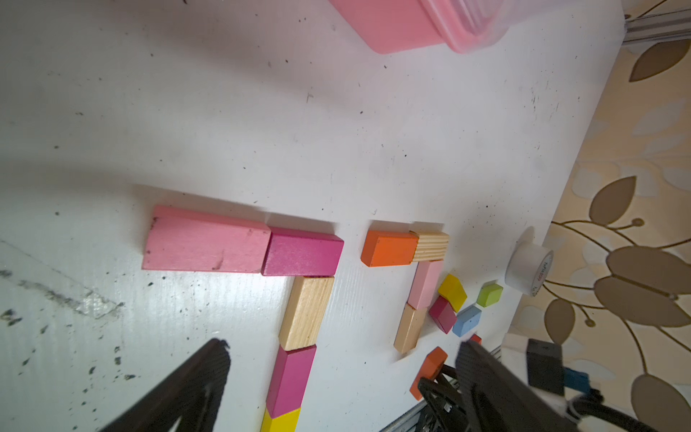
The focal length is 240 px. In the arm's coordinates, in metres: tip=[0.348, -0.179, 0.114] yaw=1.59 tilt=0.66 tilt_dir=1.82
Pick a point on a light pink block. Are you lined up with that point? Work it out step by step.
Light pink block: at (428, 270)
Going straight down, the gripper lands at: (267, 264)
Offset right in the picture ≈ 0.181 m
Offset up in the picture ≈ -0.069 m
Picture right, in the arm's axes = (cos(yaw), sin(yaw)) = (cos(1.59), sin(1.59)) = (-0.019, 1.000)
Picture up, in the arm's axes = (-sin(yaw), cos(yaw)) = (-1.000, -0.019)
Move = offset right × picture right + offset up × picture up = 0.181 × (-0.019, 1.000) + (-0.069) × (-1.000, -0.019) = (0.066, 0.182) m
Target = tip + move = (0.348, -0.179) + (0.066, 0.182) = (0.414, 0.003) m
Length of the move = √(0.066² + 0.182²) = 0.194 m
Lined up (within 0.02 m)? 0.194 ≥ 0.02, so no
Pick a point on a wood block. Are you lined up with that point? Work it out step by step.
Wood block: at (303, 252)
Going straight down, the gripper lands at: (267, 264)
Offset right in the picture ≈ 0.025 m
Offset up in the picture ≈ 0.001 m
Picture right, in the arm's axes = (cos(yaw), sin(yaw)) = (cos(1.59), sin(1.59)) = (-0.019, 1.000)
Picture up, in the arm's axes = (-sin(yaw), cos(yaw)) = (-1.000, -0.019)
Move = offset right × picture right + offset up × picture up = 0.025 × (-0.019, 1.000) + 0.001 × (-1.000, -0.019) = (-0.001, 0.025) m
Target = tip + move = (0.348, -0.179) + (-0.001, 0.025) = (0.347, -0.154) m
Length of the move = √((-0.001)² + 0.025²) = 0.025 m
Lined up (within 0.02 m)? 0.025 ≥ 0.02, so no
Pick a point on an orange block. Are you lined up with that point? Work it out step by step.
Orange block: at (389, 248)
Going straight down, the gripper lands at: (267, 264)
Offset right in the picture ≈ 0.114 m
Offset up in the picture ≈ -0.022 m, after correcting for the viewing angle (in raw pixels, the point is above the landing spot)
Picture right, in the arm's axes = (cos(yaw), sin(yaw)) = (cos(1.59), sin(1.59)) = (-0.019, 1.000)
Picture up, in the arm's axes = (-sin(yaw), cos(yaw)) = (-1.000, -0.019)
Move = offset right × picture right + offset up × picture up = 0.114 × (-0.019, 1.000) + (-0.022) × (-1.000, -0.019) = (0.020, 0.114) m
Target = tip + move = (0.348, -0.179) + (0.020, 0.114) = (0.368, -0.065) m
Length of the move = √(0.020² + 0.114²) = 0.116 m
Lined up (within 0.02 m)? 0.116 ≥ 0.02, so no
